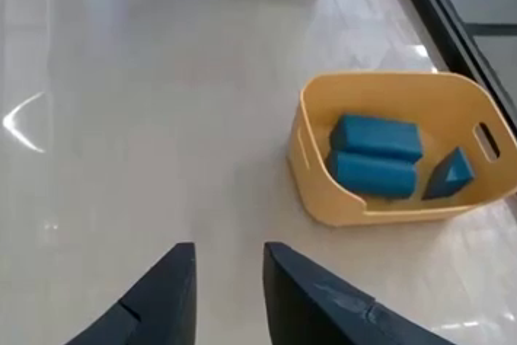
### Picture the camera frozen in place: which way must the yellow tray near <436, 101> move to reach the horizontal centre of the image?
left

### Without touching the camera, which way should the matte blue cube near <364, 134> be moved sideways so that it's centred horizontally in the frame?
left

